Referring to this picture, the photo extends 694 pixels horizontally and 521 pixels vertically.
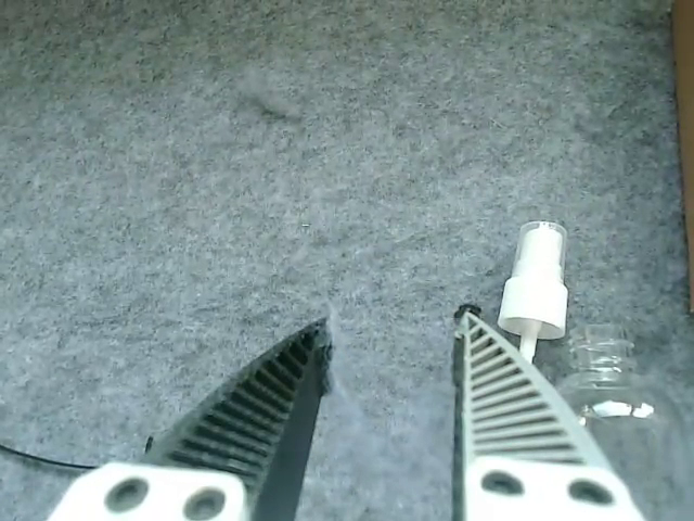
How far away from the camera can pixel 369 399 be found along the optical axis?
0.612 ft

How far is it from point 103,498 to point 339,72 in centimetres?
21.8

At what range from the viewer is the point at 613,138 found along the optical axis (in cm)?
20.9

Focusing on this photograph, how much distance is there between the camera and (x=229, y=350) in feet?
0.67

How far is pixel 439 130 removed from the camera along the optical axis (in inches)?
8.82

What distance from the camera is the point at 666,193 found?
19.7cm

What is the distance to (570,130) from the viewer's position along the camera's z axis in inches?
8.41

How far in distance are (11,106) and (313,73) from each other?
174mm

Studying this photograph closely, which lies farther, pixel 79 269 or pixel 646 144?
pixel 79 269

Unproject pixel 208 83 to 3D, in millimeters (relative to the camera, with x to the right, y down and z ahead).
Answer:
(-72, -92, 257)

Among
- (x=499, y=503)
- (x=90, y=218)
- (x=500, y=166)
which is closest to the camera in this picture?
(x=499, y=503)

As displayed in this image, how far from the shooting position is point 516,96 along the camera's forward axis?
22.4cm

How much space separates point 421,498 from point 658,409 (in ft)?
0.29

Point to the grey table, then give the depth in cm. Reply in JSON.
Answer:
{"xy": [217, 163], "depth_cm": 23.8}

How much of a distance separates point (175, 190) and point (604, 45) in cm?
21.2

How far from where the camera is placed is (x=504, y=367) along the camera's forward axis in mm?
108

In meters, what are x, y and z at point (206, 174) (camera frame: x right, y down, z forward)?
(-0.067, -0.041, 0.237)

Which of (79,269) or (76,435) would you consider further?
(79,269)
